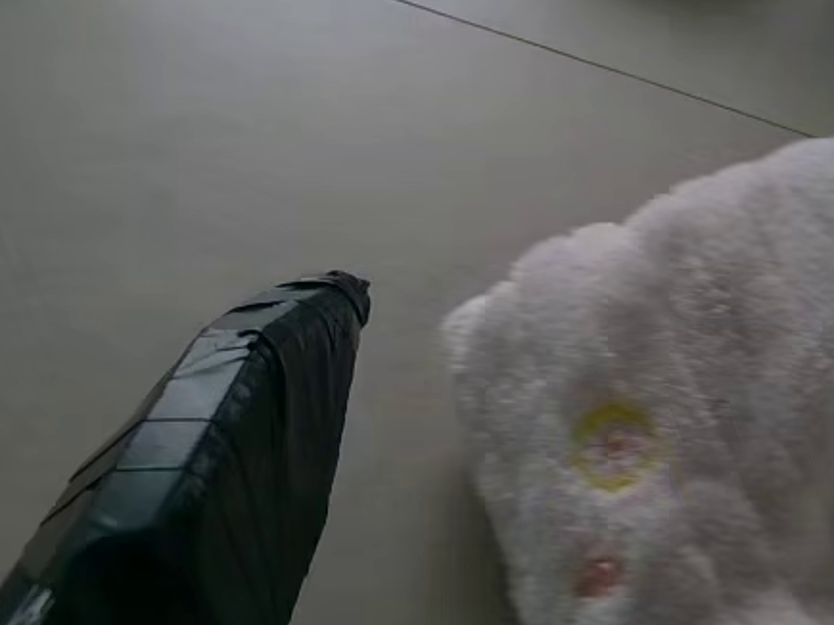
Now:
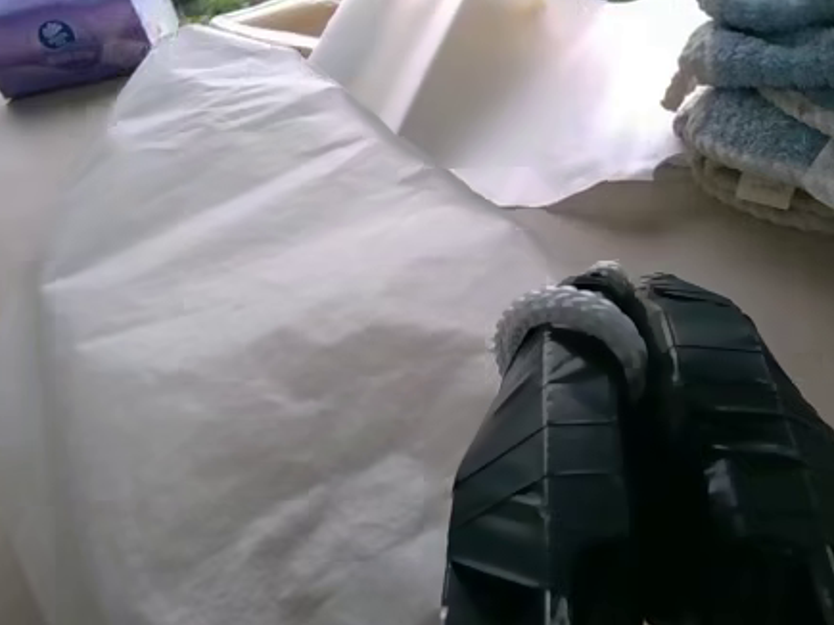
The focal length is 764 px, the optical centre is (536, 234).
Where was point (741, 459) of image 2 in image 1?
on the gripper
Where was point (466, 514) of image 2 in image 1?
on the gripper
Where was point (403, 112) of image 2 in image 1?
out of view
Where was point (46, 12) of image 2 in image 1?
out of view
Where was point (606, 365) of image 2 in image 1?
on the gripper
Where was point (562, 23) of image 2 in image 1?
out of view
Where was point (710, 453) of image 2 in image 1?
on the gripper
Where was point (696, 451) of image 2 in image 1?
on the gripper
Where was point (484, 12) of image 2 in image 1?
out of view
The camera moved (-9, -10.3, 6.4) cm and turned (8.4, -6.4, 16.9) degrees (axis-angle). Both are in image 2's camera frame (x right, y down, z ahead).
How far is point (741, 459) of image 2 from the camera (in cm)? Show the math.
Same point in image 1: it moves with the camera, so can't triangulate
Depth by eye: about 6.2 cm
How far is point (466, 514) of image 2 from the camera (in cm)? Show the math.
Same point in image 1: it moves with the camera, so can't triangulate
Depth by eye: about 6.1 cm
